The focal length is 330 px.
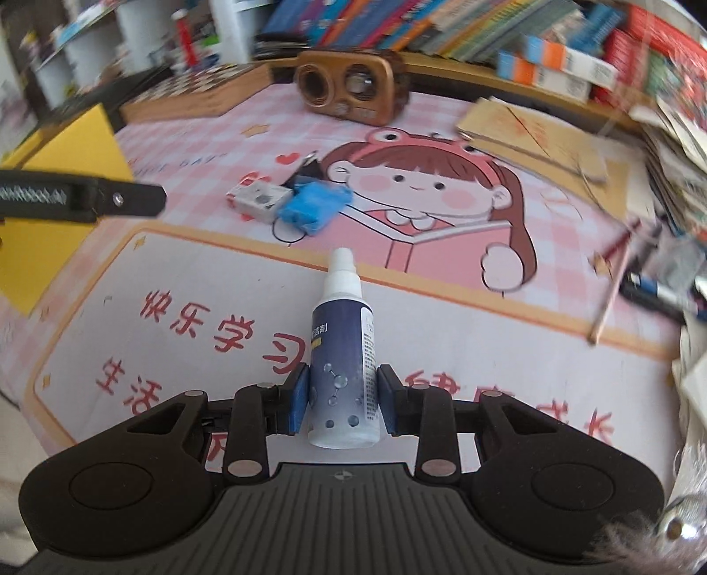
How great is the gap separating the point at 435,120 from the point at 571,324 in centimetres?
29.1

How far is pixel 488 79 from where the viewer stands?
371 millimetres

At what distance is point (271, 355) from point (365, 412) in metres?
0.088

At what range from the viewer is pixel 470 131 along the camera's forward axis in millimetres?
314

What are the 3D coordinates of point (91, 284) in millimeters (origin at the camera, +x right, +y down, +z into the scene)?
(-229, -9, 241)

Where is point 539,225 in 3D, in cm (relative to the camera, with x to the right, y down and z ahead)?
(16.4, -5.6, 23.4)

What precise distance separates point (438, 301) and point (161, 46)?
99.3cm

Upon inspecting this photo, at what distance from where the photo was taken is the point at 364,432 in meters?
0.112

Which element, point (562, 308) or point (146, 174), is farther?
point (146, 174)

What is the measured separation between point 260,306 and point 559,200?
0.277m

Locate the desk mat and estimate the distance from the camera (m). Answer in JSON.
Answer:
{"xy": [185, 283], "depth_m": 0.229}

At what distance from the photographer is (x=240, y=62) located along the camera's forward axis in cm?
48.0

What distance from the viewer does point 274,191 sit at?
0.257 m

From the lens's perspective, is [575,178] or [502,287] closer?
[502,287]

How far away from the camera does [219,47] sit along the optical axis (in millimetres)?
524

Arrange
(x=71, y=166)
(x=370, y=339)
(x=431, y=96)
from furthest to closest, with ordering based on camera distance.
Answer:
1. (x=431, y=96)
2. (x=71, y=166)
3. (x=370, y=339)

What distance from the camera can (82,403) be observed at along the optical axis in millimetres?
174

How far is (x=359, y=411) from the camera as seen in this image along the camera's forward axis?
11.6 centimetres

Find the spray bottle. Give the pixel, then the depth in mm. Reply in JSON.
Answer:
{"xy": [342, 354], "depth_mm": 130}
